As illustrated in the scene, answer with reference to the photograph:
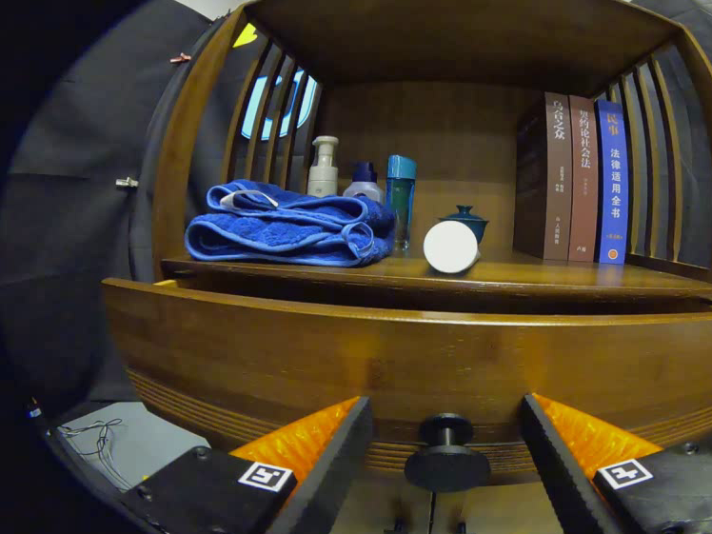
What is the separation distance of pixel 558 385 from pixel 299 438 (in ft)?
0.412

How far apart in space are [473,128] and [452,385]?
0.525m

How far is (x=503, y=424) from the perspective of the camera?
0.429 ft

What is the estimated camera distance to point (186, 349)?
0.181 meters

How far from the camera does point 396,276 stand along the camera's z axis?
204mm

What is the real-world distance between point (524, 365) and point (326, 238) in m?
0.181

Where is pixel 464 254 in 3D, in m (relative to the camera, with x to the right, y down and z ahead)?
(0.072, -0.010, 0.200)

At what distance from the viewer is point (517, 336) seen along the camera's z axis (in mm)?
124

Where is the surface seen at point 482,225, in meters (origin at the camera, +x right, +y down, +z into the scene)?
(0.174, -0.069, 0.407)

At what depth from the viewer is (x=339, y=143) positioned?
1.833 ft

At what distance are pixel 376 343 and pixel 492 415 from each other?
7.5cm

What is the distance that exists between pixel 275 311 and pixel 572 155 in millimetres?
395

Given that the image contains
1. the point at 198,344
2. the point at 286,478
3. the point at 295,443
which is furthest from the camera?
the point at 198,344

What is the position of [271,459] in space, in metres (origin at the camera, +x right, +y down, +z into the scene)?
(-0.036, 0.074, 0.086)

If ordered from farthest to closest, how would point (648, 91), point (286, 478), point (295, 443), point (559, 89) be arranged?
1. point (559, 89)
2. point (648, 91)
3. point (295, 443)
4. point (286, 478)

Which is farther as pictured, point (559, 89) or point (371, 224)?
point (559, 89)

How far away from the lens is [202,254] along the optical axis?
0.262m

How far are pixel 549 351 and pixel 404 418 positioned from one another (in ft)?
0.279

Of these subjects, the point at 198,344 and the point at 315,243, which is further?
the point at 315,243

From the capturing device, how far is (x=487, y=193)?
1.636ft

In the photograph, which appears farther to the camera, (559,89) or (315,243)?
(559,89)

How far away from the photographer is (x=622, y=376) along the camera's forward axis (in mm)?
110

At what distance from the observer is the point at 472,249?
7.79 inches
